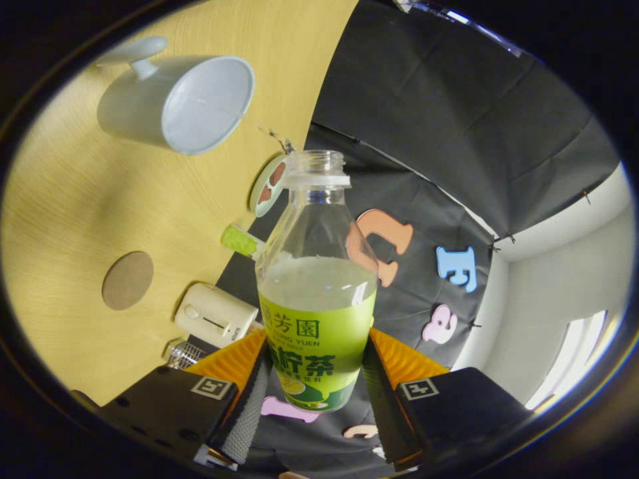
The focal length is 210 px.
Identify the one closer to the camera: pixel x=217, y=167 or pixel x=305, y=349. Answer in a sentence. Weighing pixel x=217, y=167 against pixel x=305, y=349 for camera distance, the nearer is pixel x=305, y=349.
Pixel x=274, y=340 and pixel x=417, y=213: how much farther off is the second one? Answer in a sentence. Relative to pixel x=274, y=340, pixel x=417, y=213 is further back by 811 mm.
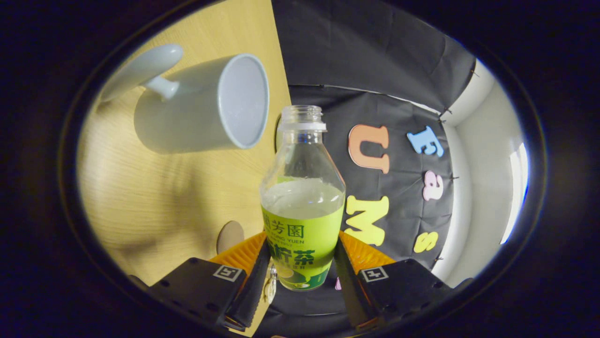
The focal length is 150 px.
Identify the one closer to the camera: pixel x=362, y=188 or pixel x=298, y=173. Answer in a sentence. Weighing pixel x=362, y=188 against pixel x=298, y=173 for camera distance, the nearer is pixel x=298, y=173.
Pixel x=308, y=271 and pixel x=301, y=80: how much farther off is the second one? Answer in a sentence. Relative to pixel x=308, y=271, pixel x=301, y=80 is further back by 675 mm.
